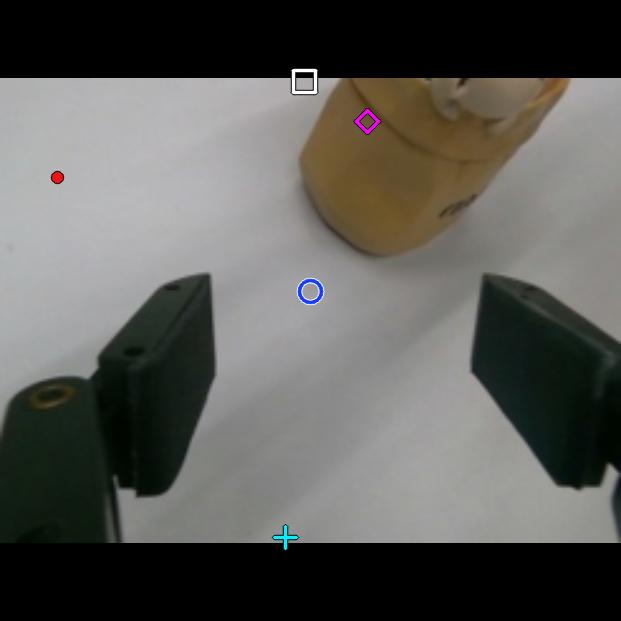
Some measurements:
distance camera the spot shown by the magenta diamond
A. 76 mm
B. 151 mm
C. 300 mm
B
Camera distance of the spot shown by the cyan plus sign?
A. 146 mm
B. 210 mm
A
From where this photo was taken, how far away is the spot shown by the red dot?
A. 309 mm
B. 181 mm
B
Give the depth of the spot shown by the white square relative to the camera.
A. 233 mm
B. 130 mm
A
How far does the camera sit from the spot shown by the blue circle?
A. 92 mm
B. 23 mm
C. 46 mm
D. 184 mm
D
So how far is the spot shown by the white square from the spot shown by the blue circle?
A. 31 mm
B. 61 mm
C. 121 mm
C
